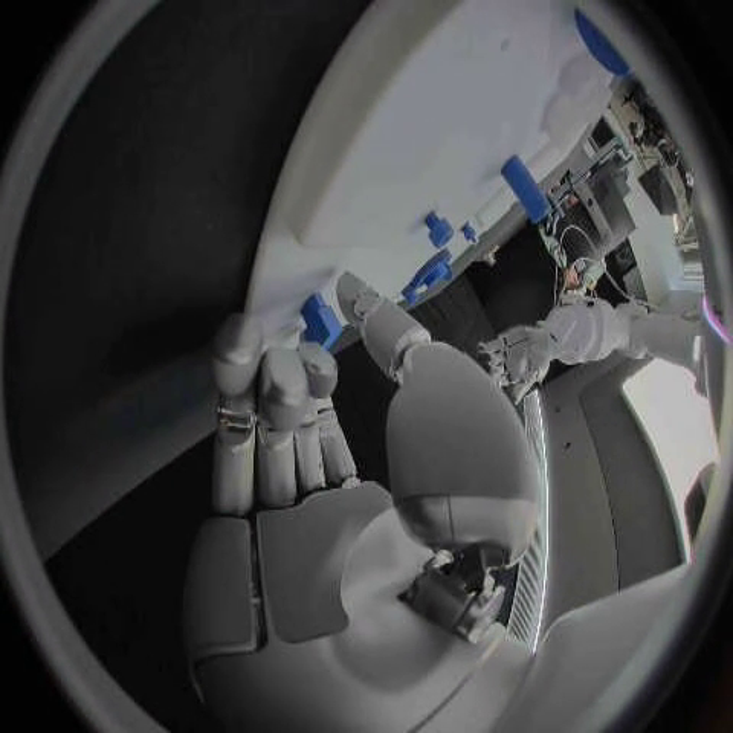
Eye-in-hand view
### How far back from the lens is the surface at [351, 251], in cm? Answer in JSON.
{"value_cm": 10.9}

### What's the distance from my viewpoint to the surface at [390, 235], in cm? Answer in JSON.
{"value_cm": 9.2}

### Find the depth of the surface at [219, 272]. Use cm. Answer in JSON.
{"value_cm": 6.7}

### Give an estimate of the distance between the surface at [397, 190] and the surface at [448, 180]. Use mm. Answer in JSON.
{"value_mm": 36}

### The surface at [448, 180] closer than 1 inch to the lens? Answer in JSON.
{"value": false}

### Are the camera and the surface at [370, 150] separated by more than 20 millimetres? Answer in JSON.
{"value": true}

